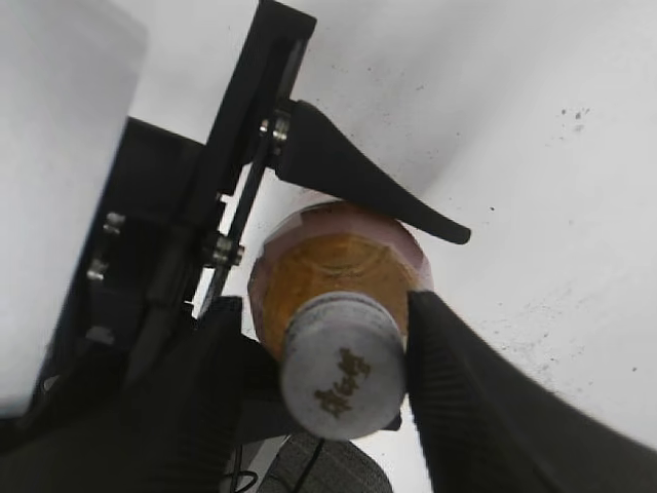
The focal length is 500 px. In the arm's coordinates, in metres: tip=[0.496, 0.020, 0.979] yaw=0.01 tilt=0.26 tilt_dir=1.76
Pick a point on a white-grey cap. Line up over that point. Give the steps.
White-grey cap: at (341, 375)
Where the gripper would land: (326, 333)
Gap right in the image ≈ 0.004 m
Gap up in the image ≈ -0.005 m
Image right, in the arm's axes = (cos(yaw), sin(yaw)) = (cos(0.01), sin(0.01)) = (1.000, 0.010)
Image up, in the arm's axes = (-sin(yaw), cos(yaw)) = (-0.010, 1.000)
Move = gap right × image right + gap up × image up = 0.004 × (1.000, 0.010) + (-0.005) × (-0.010, 1.000) = (0.004, -0.005) m
Target = tip + move = (0.496, 0.020) + (0.004, -0.005) = (0.500, 0.015) m
Distance to move = √(0.004² + (-0.005)²) = 0.006 m
Already lined up (within 0.02 m)? 0.006 < 0.02, so yes
